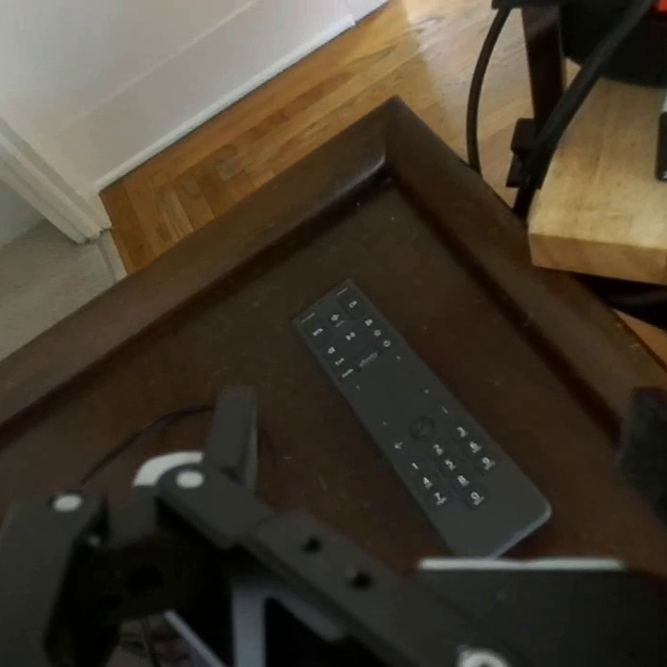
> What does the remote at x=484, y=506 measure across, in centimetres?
4.3
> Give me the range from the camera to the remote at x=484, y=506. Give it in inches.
11.8
